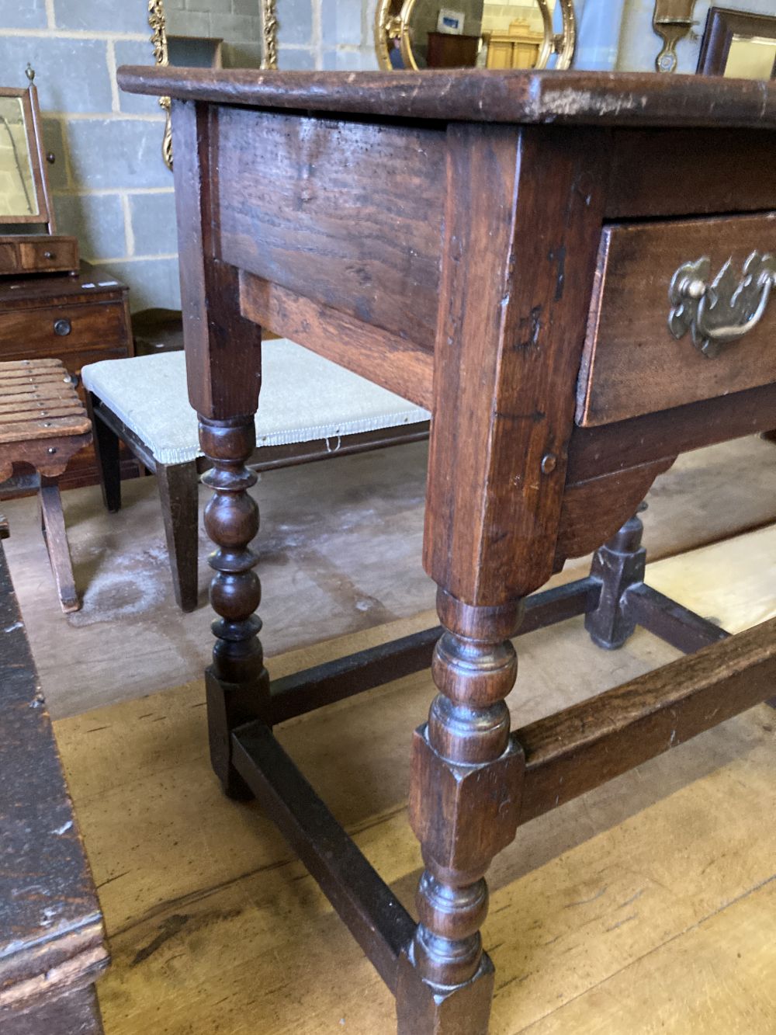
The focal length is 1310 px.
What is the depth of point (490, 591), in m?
1.556
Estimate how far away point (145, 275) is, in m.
4.036
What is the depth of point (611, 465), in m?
1.597
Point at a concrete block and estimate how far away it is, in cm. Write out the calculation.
Pixel: (117, 153)
Endpoints: (68, 147), (164, 159)
Size in the image = √((164 − 68)² + (159 − 147)²) = 97 px
True size ≈ 28.0 cm
Distance = focal length × true size ÷ size in the image = 1310 × 28.0 ÷ 97 = 378.1 cm
